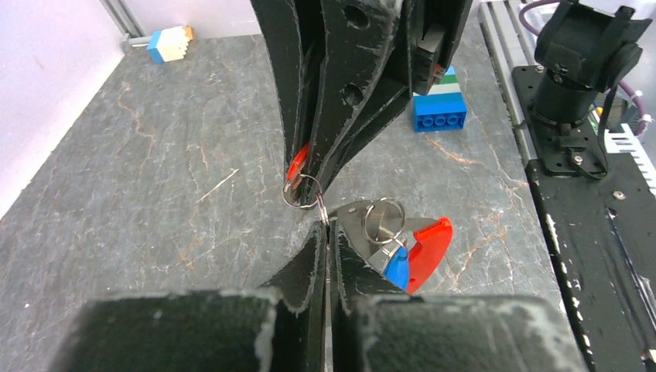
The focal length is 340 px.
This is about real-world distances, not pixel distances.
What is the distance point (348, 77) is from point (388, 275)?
0.109 metres

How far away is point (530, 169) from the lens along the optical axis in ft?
1.319

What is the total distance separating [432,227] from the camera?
182mm

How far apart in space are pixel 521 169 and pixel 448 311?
42.9 centimetres

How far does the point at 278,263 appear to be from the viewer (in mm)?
373

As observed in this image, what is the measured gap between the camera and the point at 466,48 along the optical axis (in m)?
0.552

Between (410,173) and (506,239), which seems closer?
(506,239)

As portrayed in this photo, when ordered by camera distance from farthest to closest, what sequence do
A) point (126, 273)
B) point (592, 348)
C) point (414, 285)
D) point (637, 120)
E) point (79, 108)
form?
point (79, 108)
point (637, 120)
point (126, 273)
point (592, 348)
point (414, 285)

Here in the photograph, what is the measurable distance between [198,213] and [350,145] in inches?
12.53

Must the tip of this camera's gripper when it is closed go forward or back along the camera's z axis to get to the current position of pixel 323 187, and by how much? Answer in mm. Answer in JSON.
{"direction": "forward", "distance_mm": 19}

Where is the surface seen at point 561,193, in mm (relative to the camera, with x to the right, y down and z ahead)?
(257, 7, 375)

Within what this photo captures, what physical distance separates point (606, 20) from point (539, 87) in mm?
105

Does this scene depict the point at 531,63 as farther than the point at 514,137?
Yes

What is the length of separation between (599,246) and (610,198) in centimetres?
6.3

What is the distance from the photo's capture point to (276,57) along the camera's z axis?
12.1 centimetres

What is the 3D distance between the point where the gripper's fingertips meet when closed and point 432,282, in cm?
22.8

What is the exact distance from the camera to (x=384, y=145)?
45.1cm

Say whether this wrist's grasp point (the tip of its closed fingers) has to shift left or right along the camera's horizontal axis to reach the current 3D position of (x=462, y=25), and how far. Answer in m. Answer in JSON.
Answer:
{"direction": "right", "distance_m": 0.051}

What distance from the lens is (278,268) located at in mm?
369

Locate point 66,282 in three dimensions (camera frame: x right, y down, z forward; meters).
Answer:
(-0.317, 0.113, 0.393)

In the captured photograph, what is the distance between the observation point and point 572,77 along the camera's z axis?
35.4cm

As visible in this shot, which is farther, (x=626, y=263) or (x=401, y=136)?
(x=401, y=136)

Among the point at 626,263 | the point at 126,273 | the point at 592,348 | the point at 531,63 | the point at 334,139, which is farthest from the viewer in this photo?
the point at 531,63

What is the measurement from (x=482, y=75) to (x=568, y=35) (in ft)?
0.568

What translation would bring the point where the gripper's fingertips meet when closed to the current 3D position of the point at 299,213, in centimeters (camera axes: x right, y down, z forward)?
(-3.9, 1.3, 25.9)

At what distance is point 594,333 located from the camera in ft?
0.963

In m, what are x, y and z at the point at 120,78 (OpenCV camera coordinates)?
(-0.410, -0.208, 0.638)
